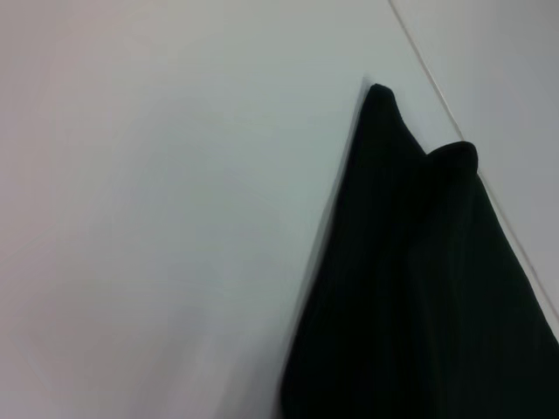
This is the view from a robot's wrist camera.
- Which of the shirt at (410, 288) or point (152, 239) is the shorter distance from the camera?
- Closer: point (152, 239)
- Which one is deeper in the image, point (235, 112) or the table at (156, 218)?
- Probably point (235, 112).
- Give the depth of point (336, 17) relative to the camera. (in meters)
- I'd say 0.260 m.
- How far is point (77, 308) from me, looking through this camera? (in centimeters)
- Depth: 13.7 cm.
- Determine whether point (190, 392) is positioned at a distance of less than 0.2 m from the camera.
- Yes.
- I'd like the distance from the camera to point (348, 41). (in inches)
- Its depth is about 10.4 in.
